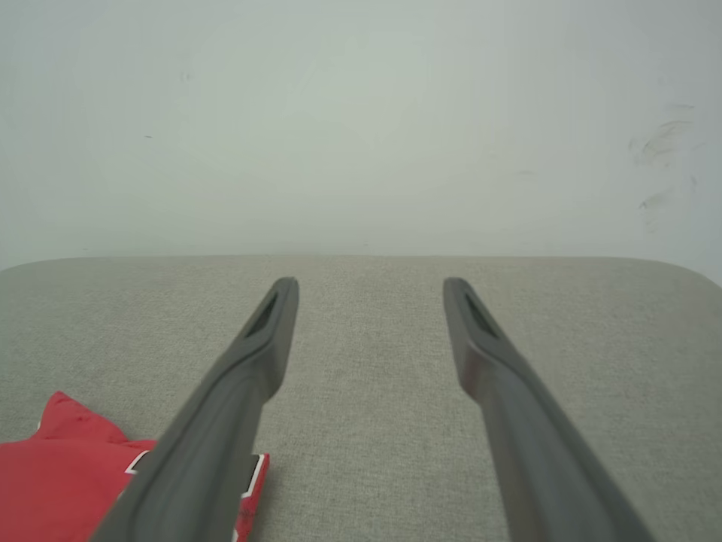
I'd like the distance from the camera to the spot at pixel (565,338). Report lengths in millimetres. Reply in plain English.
The camera is 338 mm from the spot at pixel (565,338).
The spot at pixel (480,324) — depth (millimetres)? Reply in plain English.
89 mm.
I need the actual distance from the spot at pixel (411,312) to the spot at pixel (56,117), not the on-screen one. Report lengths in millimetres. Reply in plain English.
About 762 mm.
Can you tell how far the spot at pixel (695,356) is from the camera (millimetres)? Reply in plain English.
Close to 309 mm.
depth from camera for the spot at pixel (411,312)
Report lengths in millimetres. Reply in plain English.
Approximately 390 mm.
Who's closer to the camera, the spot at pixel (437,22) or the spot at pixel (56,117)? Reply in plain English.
Looks like the spot at pixel (437,22).
